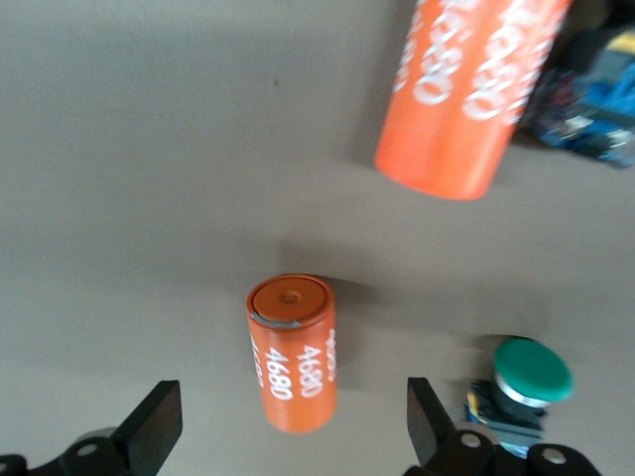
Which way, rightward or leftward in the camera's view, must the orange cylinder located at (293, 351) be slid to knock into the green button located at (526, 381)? Rightward
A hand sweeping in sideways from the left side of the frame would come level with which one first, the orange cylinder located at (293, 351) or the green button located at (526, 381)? The orange cylinder
